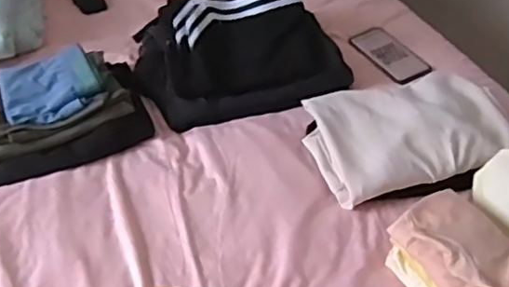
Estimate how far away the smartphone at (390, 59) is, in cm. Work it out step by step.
Opposite edges: (362, 32), (418, 78)
True span across the line of sight: about 13.4 cm
Span in the image = sqrt((418 - 362)^2 + (78 - 32)^2) = 72 px
Focal length: about 610 px
Depth = focal length * true span / span in the image = 610 * 13.4 / 72 = 113.5 cm
